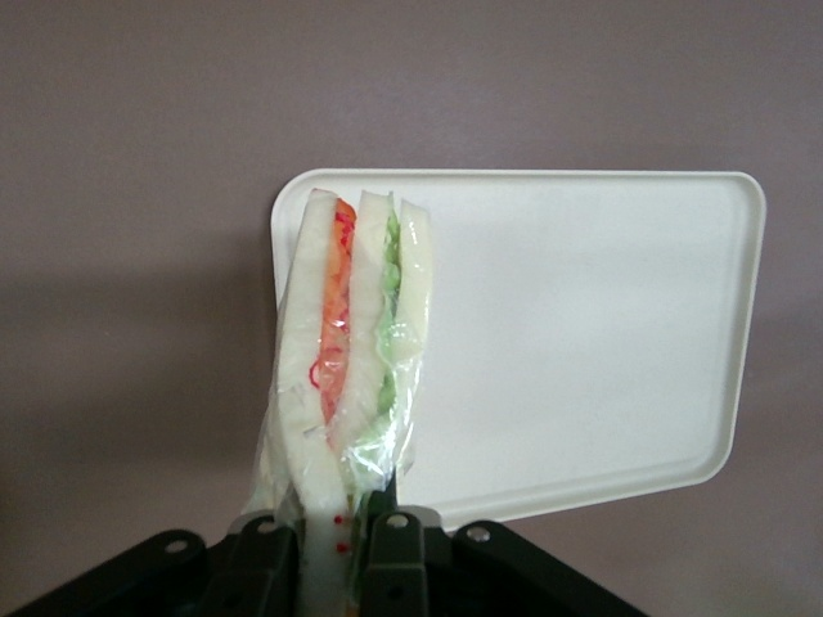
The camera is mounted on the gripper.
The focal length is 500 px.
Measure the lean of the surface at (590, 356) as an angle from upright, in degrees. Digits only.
90

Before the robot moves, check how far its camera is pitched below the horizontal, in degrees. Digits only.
72

